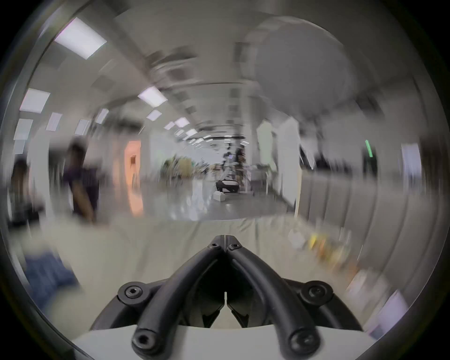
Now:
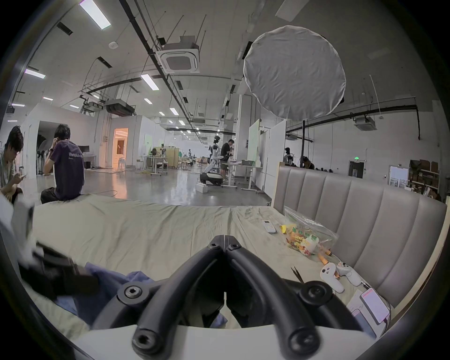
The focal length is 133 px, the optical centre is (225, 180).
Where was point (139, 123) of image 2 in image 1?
[148, 137]
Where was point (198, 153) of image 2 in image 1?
[211, 161]
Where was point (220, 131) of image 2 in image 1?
[230, 136]
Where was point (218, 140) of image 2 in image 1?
[230, 146]
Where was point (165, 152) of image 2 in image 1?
[177, 163]
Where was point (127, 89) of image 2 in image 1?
[133, 106]
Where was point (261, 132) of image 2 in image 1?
[273, 134]
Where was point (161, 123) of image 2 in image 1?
[170, 134]
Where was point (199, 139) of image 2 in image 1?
[210, 146]
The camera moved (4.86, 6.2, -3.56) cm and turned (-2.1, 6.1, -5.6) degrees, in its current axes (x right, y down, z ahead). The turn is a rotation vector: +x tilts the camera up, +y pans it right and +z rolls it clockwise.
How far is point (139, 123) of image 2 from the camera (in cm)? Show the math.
In image 1: (148, 137)
Lens distortion: too large to triangulate
Estimated depth: about 554.4 cm
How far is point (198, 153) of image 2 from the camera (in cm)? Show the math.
In image 1: (211, 161)
Lens distortion: small
Without the rotation = (211, 161) rotated by (2.1, -6.1, 5.6) degrees = (199, 154)
Parallax in x = 199 - 198 = 1 px, too small to triangulate
Estimated depth: about 701.5 cm
